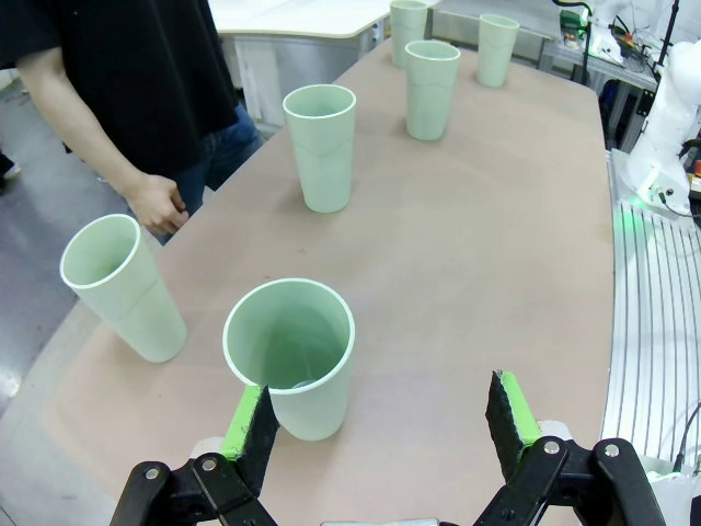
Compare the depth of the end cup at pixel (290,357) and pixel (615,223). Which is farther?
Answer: pixel (615,223)
